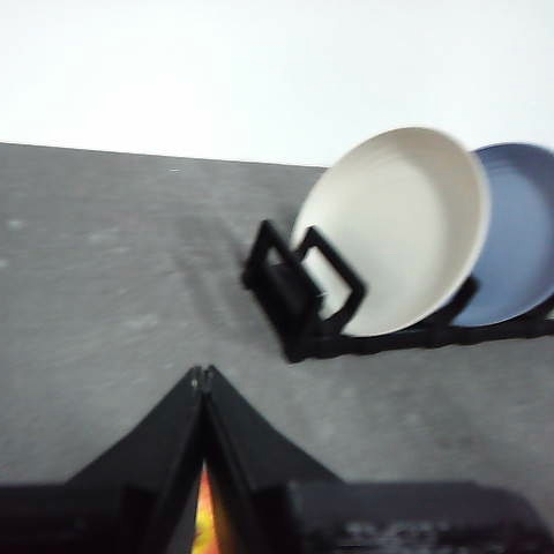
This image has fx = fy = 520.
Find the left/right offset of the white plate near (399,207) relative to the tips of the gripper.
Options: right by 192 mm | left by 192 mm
right by 192 mm

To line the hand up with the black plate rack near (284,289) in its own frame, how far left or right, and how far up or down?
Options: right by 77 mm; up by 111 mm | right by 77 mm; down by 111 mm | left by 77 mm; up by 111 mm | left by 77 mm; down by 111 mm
right by 77 mm; down by 111 mm

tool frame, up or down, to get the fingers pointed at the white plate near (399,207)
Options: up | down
down

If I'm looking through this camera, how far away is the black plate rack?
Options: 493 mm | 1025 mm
493 mm

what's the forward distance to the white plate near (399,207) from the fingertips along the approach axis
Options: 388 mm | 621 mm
388 mm

